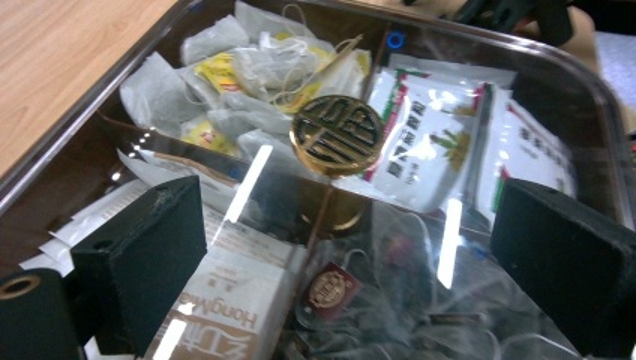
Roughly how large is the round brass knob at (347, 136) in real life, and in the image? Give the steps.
Real size: about 3.2 cm
Edges: (290, 136), (383, 136)
Size in pixels = 383 - 290 = 93 px
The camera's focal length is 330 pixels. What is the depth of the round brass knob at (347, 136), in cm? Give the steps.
Depth = focal length * real size / size in pixels = 330 * 3.2 / 93 = 11.4 cm
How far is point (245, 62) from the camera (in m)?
0.186
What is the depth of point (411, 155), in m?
0.159
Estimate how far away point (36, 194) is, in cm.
14.5
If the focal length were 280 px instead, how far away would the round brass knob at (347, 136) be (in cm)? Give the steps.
Depth = focal length * real size / size in pixels = 280 * 3.2 / 93 = 9.6 cm
